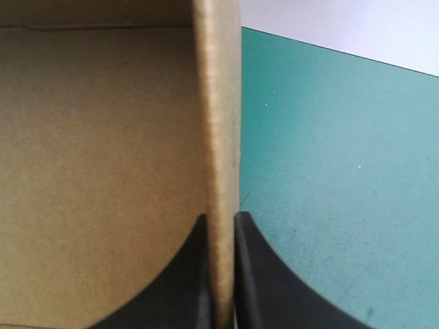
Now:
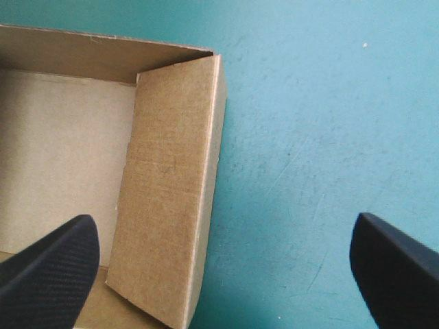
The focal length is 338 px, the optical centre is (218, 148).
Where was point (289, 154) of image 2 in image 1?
[295, 231]
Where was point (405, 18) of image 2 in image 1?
[390, 153]
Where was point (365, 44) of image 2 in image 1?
[359, 167]
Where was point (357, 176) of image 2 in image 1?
[345, 258]
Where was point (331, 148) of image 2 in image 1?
[327, 233]
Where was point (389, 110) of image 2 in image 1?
[374, 213]
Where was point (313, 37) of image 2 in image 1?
[323, 155]
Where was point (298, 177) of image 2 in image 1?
[299, 250]
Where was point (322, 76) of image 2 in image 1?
[326, 181]
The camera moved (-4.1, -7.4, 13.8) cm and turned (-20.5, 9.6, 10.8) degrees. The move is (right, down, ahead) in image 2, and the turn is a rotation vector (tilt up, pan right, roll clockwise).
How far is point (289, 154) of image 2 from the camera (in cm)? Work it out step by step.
In image 1: (295, 231)
Lens distortion: small
Corrected for the turn = (295, 231) rotated by (20.5, -9.6, -10.8) degrees = (238, 98)
Disparity in y = 98 - 154 = -56 px
Pixels from centre = 98 - 148 = -50 px
Depth = (focal length * move down - pixels from centre * move ahead) / disparity = (338 * (-7.4) - (-50) * 13.8) / (-56) = (-2501.2 - (-690)) / (-56) = -1811.2 / (-56) = 32.3 cm
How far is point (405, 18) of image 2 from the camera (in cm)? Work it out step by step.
In image 1: (390, 153)
Lens distortion: small
Corrected for the turn = (390, 153) rotated by (20.5, -9.6, -10.8) degrees = (320, 3)
Disparity in x = 320 - 405 = -85 px
Pixels from centre = 320 - 218 = 102 px
Depth = (focal length * move right - pixels from centre * move ahead) / disparity = (338 * (-4.1) - 102 * 13.8) / (-85) = (-1385.8 - 1407.6) / (-85) = -2793.4 / (-85) = 32.9 cm
